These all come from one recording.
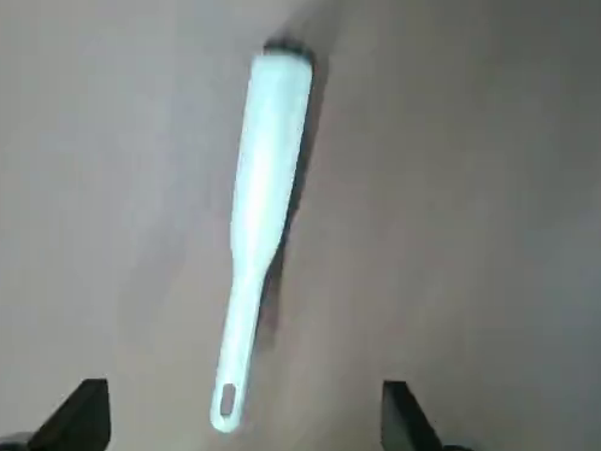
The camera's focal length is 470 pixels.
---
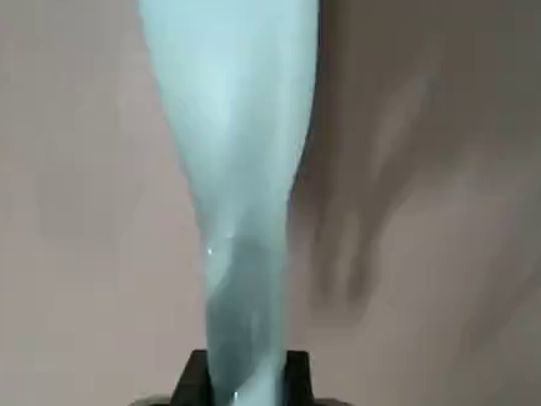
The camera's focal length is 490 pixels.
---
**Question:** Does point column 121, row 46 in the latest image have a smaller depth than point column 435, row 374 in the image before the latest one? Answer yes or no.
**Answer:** Yes

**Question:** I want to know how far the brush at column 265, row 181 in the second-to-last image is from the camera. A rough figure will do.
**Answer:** 32 cm

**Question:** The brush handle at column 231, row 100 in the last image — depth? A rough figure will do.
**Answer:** 10 cm

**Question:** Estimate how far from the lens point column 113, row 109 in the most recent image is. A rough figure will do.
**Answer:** 19 cm

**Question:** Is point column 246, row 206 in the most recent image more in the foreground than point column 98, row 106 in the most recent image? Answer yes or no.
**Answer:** Yes

